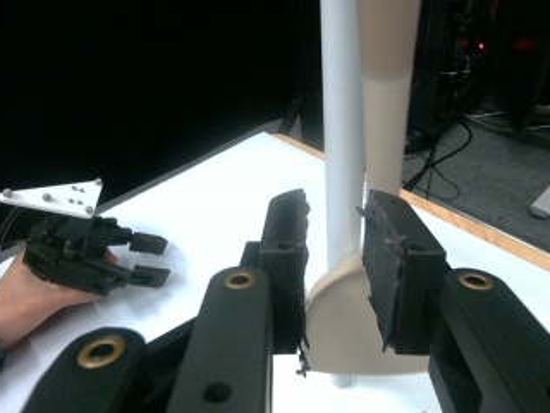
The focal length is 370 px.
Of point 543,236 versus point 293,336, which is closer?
point 293,336

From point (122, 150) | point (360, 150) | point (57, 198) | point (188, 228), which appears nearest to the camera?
point (360, 150)

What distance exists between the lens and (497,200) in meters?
1.42

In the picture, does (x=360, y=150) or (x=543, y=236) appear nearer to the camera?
(x=360, y=150)

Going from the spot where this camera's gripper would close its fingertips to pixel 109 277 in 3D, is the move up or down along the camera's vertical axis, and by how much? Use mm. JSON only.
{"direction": "down", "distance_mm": 65}

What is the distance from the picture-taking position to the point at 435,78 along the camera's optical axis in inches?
60.24

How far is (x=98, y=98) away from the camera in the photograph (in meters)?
0.83

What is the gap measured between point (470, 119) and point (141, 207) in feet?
6.16

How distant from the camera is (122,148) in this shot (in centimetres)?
90.9

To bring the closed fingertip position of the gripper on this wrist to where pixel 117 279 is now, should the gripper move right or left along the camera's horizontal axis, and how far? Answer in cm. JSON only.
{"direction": "left", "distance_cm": 17.7}

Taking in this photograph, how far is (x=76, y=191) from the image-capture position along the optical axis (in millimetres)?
372

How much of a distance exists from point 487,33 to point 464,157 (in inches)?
26.41

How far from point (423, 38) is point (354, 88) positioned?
1551 mm

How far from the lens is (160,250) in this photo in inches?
18.27

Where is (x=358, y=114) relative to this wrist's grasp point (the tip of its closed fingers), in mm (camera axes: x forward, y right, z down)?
(61, 23, -50)

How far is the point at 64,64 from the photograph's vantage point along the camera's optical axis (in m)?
0.76

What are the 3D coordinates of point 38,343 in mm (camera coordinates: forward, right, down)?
(413, -251, 146)

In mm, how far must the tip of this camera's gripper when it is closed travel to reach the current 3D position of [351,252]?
112

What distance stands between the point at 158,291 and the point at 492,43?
204.3 centimetres

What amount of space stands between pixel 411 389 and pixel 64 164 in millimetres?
796

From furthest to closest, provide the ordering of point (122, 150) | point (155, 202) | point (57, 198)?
point (122, 150) > point (155, 202) > point (57, 198)

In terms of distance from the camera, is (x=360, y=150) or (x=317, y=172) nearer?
(x=360, y=150)

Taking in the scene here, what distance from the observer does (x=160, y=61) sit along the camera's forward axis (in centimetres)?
91.8

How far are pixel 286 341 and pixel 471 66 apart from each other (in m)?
2.07

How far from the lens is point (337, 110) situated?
173 millimetres

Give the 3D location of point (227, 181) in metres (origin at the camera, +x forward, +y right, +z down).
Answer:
(0.596, -0.073, -0.039)

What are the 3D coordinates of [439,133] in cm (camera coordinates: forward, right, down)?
(175.1, 79.4, -35.3)
